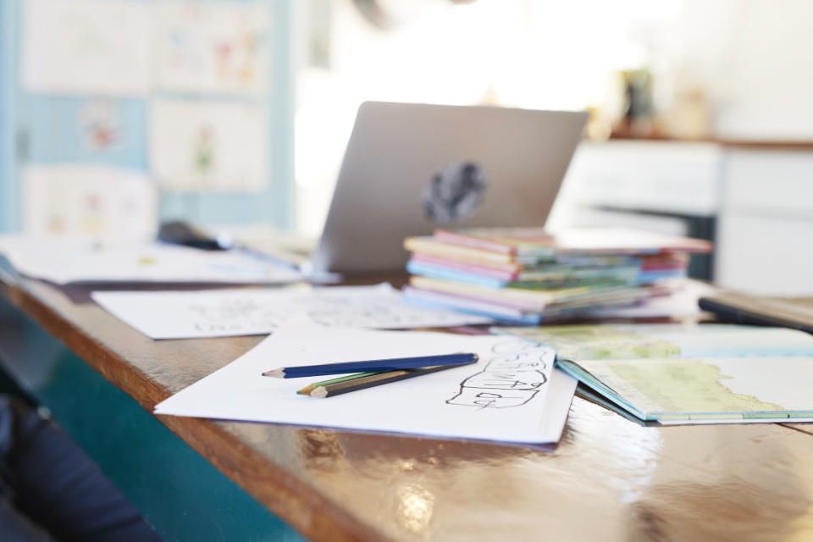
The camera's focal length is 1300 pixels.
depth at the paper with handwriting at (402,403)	3.0 ft
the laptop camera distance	5.0 ft
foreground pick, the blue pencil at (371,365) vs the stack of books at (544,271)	the blue pencil
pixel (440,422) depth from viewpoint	2.9 ft
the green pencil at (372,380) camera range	3.1 ft
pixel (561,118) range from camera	5.3 ft
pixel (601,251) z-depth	4.5 ft
